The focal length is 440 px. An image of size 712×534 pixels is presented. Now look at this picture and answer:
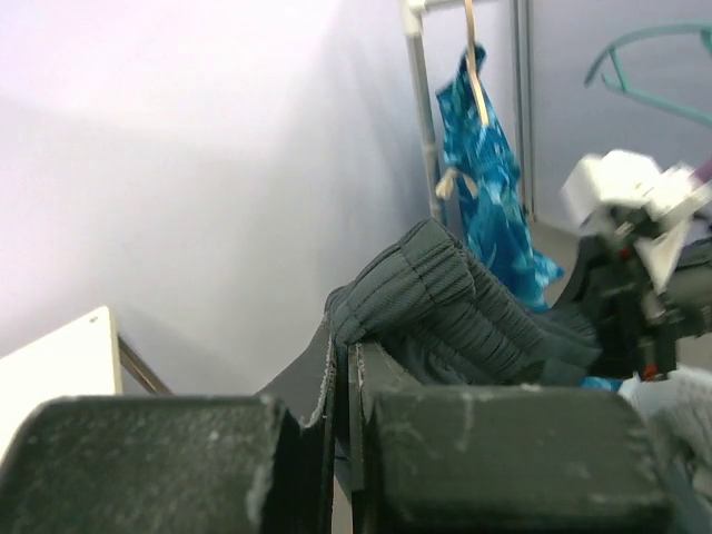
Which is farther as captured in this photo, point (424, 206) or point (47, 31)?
point (424, 206)

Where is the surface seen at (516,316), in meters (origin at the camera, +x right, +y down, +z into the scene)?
(0.063, 0.018, 0.171)

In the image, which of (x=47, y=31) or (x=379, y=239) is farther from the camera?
(x=379, y=239)

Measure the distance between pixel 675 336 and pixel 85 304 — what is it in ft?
2.194

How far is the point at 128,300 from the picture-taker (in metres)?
0.639

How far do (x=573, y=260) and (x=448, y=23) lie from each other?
520 millimetres

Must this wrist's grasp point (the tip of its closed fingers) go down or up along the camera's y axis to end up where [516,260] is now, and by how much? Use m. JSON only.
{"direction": "up", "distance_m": 0.028}

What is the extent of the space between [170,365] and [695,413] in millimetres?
723

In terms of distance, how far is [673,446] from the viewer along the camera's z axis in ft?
1.653

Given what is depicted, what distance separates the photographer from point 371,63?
71.8 centimetres

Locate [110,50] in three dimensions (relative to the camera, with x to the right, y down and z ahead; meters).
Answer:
(-0.294, -0.261, 0.515)

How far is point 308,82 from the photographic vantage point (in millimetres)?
671

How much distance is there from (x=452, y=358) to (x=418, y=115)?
518mm

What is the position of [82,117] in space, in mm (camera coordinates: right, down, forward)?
(-333, -185, 524)

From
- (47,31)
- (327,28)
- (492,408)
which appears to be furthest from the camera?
(327,28)

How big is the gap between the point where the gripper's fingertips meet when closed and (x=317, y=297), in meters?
0.695

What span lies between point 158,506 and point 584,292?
1.010ft

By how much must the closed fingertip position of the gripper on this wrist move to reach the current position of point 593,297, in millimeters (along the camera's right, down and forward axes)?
(154, 0, 127)

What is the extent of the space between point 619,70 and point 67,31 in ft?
2.674

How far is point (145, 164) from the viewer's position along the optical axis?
58.3 centimetres

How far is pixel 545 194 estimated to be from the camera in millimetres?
1030

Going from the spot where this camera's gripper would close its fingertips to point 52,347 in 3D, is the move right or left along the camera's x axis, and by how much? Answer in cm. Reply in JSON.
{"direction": "left", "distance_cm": 36.7}

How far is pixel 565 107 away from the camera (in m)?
0.871

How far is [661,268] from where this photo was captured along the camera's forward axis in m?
0.235

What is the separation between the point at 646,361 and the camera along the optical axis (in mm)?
274

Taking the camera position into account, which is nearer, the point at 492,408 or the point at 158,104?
the point at 492,408

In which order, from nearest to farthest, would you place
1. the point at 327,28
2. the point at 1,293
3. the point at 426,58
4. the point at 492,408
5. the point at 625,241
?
the point at 492,408 < the point at 625,241 < the point at 1,293 < the point at 327,28 < the point at 426,58
